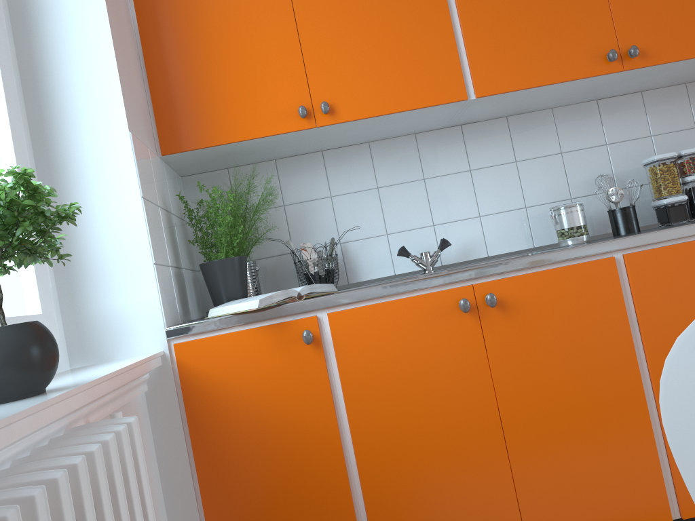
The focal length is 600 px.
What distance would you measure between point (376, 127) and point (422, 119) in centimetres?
17

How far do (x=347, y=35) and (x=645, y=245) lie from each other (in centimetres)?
114

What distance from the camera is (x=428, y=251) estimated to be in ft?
7.70

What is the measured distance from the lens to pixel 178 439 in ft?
5.30

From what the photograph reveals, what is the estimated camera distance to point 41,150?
5.41 ft

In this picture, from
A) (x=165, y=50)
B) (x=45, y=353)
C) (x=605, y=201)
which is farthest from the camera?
(x=605, y=201)

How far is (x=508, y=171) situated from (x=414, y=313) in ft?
3.25

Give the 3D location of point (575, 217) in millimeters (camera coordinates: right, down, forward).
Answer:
(882, -131, 2159)

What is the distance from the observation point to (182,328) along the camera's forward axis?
1.63m

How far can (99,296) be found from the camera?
1.63 meters

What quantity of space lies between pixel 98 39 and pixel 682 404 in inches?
67.7

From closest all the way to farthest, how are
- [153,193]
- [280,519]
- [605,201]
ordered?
[280,519]
[153,193]
[605,201]

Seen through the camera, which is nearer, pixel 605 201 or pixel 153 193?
pixel 153 193

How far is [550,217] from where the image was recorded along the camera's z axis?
2.37 metres

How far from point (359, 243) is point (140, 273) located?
37.3 inches

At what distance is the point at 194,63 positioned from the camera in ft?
6.54

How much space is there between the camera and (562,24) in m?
2.05

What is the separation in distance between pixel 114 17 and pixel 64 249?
692 mm

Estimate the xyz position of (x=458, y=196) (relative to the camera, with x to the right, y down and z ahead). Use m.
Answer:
(0.51, -0.23, 2.36)

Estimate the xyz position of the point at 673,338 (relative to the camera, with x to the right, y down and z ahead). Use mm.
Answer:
(962, 238, 1681)

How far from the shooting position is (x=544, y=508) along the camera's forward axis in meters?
1.64

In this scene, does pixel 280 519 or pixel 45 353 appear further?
pixel 280 519

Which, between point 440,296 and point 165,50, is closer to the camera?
point 440,296
